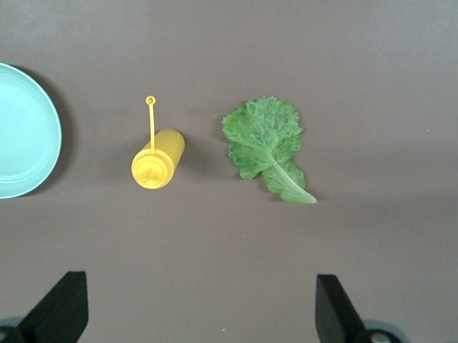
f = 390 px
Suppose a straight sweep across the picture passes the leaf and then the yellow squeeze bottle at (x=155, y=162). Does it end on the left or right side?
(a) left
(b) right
(a) left
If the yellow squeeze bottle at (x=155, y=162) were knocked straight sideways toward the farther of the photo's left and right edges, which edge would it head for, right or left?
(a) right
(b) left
(a) right
